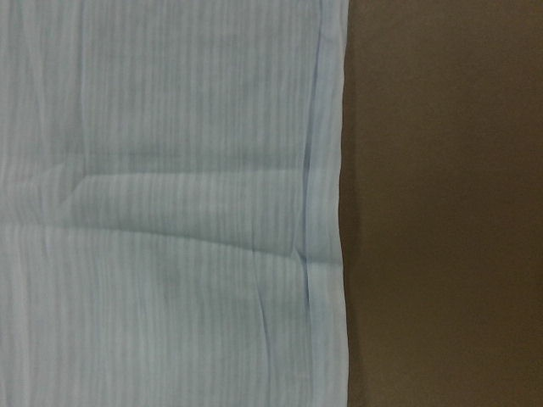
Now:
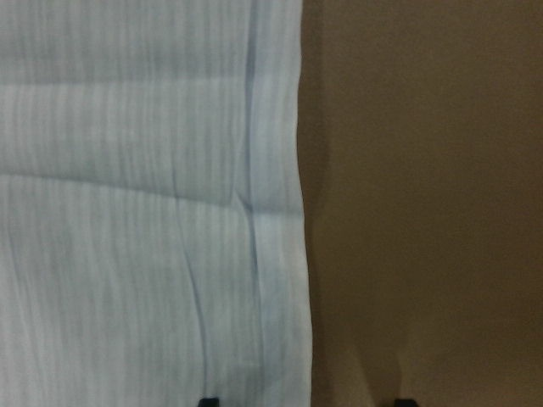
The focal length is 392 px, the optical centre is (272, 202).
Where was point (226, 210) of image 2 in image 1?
[288, 260]
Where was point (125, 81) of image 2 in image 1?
[223, 172]
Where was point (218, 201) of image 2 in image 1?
[282, 253]
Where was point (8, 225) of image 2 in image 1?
[138, 267]
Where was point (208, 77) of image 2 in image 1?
[277, 170]
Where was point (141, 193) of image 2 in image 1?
[229, 247]
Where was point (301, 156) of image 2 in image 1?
[341, 223]
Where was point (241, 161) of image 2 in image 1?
[299, 226]
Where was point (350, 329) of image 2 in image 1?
[377, 351]
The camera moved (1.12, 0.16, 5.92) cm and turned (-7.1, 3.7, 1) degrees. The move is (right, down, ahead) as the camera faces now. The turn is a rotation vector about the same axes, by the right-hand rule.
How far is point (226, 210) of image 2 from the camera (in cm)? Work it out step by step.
Same point in image 1: (288, 260)
Lens distortion: small
Corrected for the turn = (288, 260) rotated by (7.1, -3.7, -1) degrees = (263, 211)
Disparity in x = 263 − 226 = 37 px
Pixels from centre = 263 − 272 = -9 px
Depth = (focal length × move right − pixels from centre × move ahead) / disparity = (392 × 1.12 − (-9) × 5.92) / 37 = (439.04 − (-53.28)) / 37 = 492.32 / 37 = 13.3 cm
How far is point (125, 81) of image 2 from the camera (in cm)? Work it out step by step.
Same point in image 1: (223, 172)
Lens distortion: small
Corrected for the turn = (223, 172) rotated by (7.1, -3.7, -1) degrees = (195, 123)
Disparity in x = 195 − 125 = 70 px
Pixels from centre = 195 − 272 = -77 px
Depth = (focal length × move right − pixels from centre × move ahead) / disparity = (392 × 1.12 − (-77) × 5.92) / 70 = (439.04 − (-455.84)) / 70 = 894.88 / 70 = 12.8 cm
